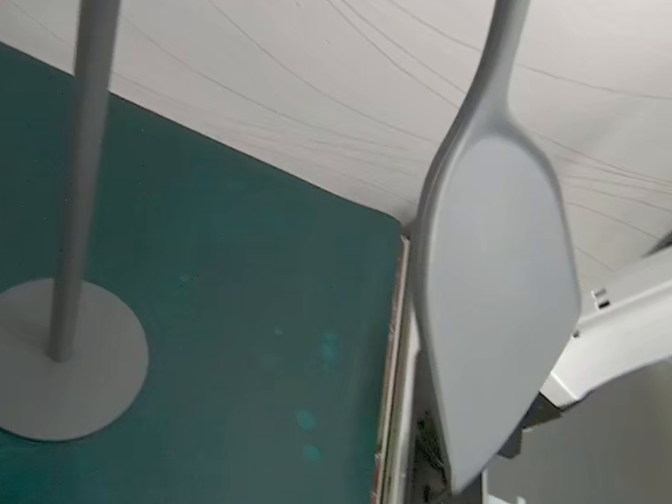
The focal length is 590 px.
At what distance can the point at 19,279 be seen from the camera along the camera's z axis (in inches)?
19.18

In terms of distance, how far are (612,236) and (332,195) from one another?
0.34m

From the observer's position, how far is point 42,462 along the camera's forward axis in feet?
1.34

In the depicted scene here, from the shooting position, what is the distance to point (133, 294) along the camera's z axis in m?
0.53

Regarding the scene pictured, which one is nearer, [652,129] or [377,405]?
[377,405]

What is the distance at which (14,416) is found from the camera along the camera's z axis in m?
0.42

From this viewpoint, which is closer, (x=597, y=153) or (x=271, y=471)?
(x=271, y=471)

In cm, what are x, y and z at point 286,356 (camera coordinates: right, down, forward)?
(-4.8, 9.0, 55.2)

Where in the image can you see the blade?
[498, 278]

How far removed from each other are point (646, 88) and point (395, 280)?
318 mm

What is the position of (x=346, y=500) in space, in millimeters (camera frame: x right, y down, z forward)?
(6, 188, 489)

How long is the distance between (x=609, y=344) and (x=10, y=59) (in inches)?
25.91

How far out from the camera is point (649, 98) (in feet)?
2.10

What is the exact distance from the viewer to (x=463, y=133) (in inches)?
7.65

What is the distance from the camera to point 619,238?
2.461 ft

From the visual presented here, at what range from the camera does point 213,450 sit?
46.7 centimetres

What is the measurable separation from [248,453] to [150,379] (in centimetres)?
9.8

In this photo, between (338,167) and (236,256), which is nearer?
(236,256)
